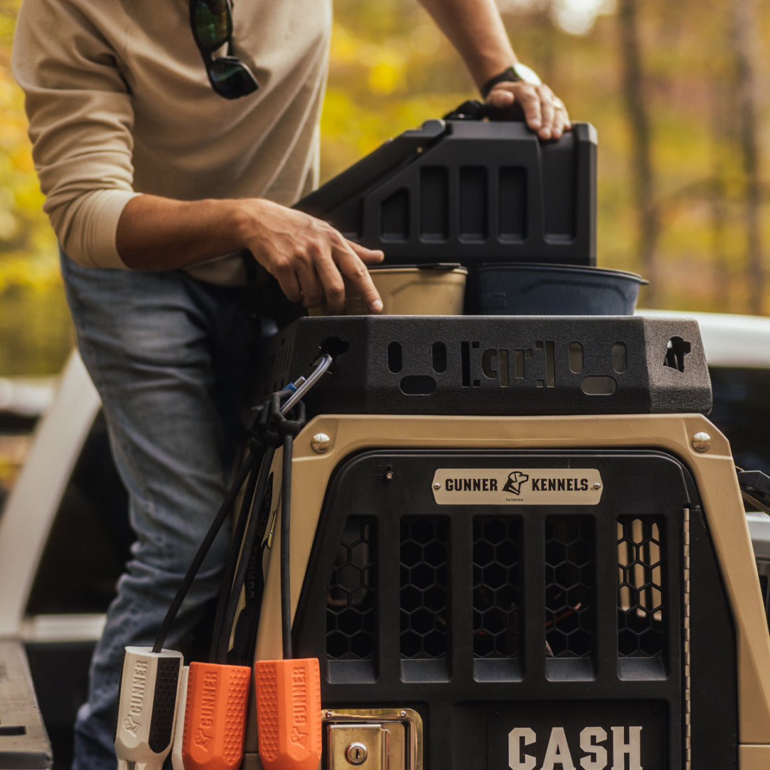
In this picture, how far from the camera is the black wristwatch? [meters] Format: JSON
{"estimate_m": 1.8}
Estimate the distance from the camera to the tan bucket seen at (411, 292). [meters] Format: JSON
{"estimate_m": 1.5}
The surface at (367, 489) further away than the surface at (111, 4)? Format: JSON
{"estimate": false}
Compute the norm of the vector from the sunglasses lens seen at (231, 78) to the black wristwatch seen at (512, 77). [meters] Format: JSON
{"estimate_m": 0.4}
